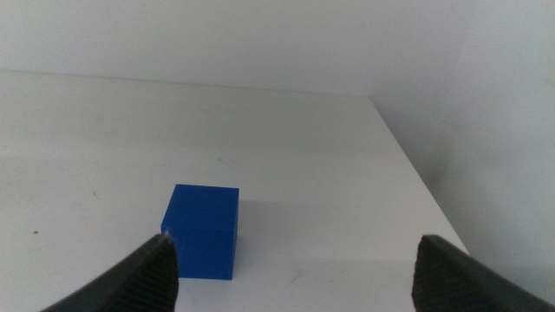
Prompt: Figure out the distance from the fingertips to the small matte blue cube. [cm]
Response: 16.4 centimetres

